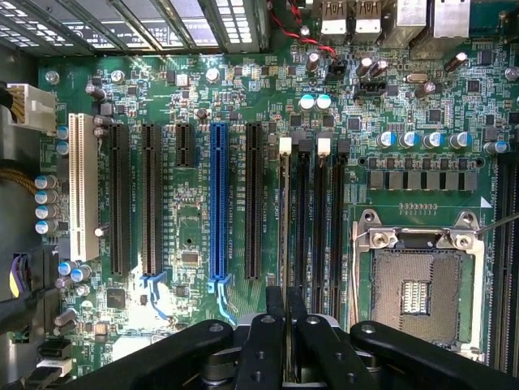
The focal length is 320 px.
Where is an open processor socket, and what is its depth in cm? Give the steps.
Location: (413, 289)
Edge pixels: (352, 283), (484, 285)
Size in the image = √((484 − 352)² + (285 − 283)²) = 132 px
True size ≈ 7.6 cm
Distance from the camera = focal length × true size / size in the image = 320 × 7.6 / 132 = 18.4 cm
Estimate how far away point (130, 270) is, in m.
0.199
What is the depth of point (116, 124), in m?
0.185
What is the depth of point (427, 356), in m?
0.085
